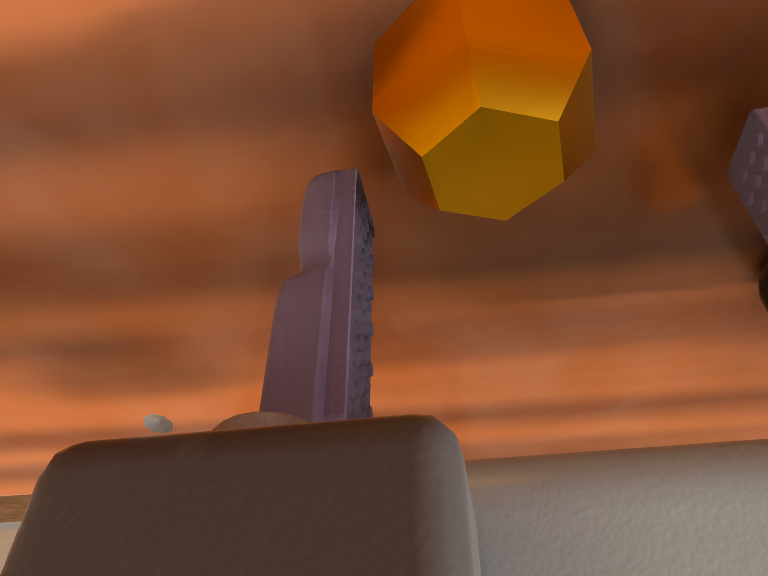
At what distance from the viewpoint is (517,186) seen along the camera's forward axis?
0.315ft

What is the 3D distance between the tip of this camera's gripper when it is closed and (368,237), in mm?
10

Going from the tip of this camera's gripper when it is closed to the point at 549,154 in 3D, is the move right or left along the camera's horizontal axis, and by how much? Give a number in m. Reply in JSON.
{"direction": "right", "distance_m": 0.030}

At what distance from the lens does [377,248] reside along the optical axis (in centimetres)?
15.7

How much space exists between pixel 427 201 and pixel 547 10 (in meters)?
0.037

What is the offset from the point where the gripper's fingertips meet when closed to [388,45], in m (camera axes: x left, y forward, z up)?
(-0.004, -0.013, 0.026)

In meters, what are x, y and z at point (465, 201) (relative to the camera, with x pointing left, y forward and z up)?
(-0.015, 0.099, 0.015)

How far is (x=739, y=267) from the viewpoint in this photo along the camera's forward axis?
163mm

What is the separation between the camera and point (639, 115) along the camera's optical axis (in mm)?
123

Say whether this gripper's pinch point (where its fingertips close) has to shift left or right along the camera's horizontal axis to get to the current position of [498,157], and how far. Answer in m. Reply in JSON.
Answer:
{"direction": "right", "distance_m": 0.022}

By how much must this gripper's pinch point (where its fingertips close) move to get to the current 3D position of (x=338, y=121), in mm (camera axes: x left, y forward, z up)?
(7, 7, 18)

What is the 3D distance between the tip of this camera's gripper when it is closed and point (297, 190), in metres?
0.030

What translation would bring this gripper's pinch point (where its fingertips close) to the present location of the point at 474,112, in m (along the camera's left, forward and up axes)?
(-0.017, -0.033, 0.007)

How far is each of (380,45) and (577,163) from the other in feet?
0.144

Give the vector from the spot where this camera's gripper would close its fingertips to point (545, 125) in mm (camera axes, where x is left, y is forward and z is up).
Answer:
(-28, -31, 6)

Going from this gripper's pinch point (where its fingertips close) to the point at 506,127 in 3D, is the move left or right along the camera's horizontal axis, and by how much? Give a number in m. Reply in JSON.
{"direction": "right", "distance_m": 0.022}

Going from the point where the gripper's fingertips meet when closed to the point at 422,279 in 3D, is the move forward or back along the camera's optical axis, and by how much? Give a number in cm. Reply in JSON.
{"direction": "forward", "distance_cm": 5.1}

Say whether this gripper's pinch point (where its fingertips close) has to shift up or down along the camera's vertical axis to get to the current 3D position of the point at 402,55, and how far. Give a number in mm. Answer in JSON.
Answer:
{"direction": "up", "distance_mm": 21}

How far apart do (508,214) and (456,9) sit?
35 millimetres

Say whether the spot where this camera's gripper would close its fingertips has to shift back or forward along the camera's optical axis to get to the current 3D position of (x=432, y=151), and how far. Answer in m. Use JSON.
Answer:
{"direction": "back", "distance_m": 0.027}
